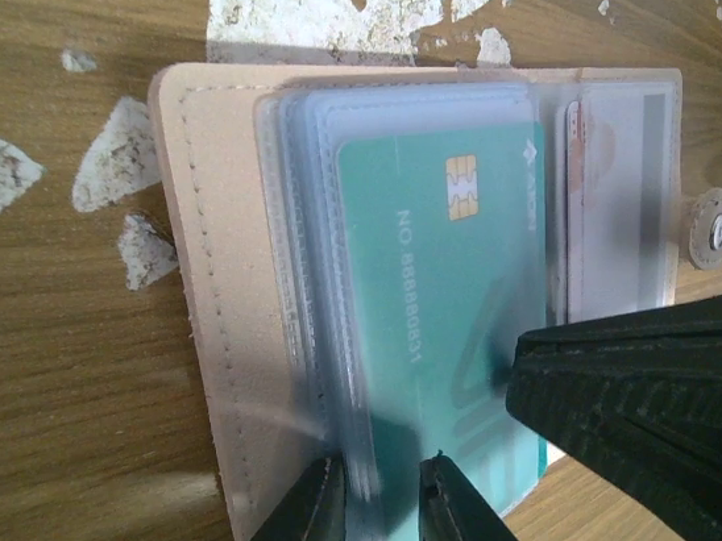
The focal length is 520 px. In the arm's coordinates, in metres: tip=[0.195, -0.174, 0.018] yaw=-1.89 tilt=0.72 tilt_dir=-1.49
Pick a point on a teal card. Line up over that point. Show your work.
Teal card: at (442, 206)
Going straight down, the gripper lands at: (381, 489)
Error right in the image ≈ 0.012 m
Error up in the image ≈ 0.051 m
Image right, in the arm's axes = (cos(yaw), sin(yaw)) = (cos(-1.89), sin(-1.89)) = (-0.314, -0.949)
Image up, in the arm's axes = (-sin(yaw), cos(yaw)) = (0.949, -0.314)
Move = error right * image right + error up * image up = 0.012 * (-0.314, -0.949) + 0.051 * (0.949, -0.314) = (0.045, -0.027) m
Target = tip + move = (0.195, -0.174) + (0.045, -0.027) = (0.240, -0.201) m
Length of the move = sqrt(0.045^2 + (-0.027)^2) = 0.052 m
Lined up before the move (within 0.02 m)? 0.052 >= 0.02, so no
